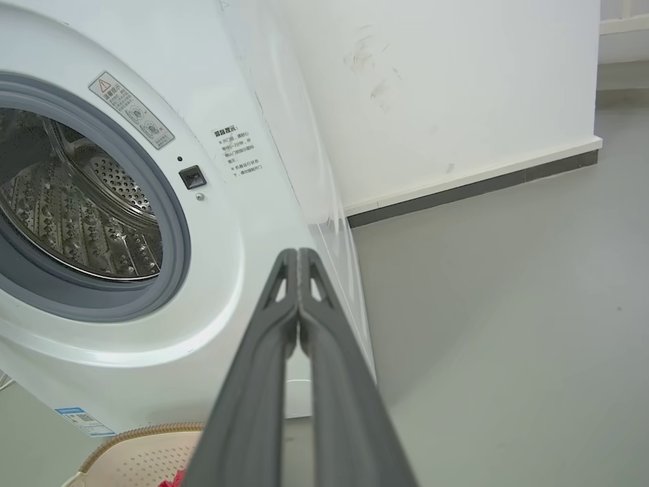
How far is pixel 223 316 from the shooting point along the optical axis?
0.45 m

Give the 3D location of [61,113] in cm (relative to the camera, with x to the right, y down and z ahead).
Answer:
(-25.4, -12.6, 29.4)

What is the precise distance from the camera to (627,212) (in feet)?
2.55

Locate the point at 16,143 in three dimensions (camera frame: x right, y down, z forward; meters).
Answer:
(-0.563, -0.183, 0.546)

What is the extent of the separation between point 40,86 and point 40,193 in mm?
454

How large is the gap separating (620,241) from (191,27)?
0.87 meters

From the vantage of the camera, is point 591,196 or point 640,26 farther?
point 640,26

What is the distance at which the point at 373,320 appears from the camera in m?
0.75

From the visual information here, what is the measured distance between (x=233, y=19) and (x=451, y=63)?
689 mm

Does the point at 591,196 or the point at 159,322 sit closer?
the point at 159,322

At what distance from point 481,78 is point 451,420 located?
2.441 ft

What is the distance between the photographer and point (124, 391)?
54.2 centimetres

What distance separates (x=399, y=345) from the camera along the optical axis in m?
0.68

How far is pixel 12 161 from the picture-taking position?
0.53m

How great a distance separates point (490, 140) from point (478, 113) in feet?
0.26

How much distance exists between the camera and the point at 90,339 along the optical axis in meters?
0.49

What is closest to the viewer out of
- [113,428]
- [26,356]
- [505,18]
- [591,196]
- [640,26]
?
[26,356]

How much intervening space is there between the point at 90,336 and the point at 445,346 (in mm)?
618

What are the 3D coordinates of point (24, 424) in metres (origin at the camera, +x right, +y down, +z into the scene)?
(-0.798, 0.486, 0.794)

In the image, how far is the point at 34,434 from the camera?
75.1 cm

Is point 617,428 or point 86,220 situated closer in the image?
point 617,428

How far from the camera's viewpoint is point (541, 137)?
89.3 cm

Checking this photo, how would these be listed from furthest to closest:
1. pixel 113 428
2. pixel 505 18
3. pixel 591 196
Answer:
pixel 591 196, pixel 505 18, pixel 113 428
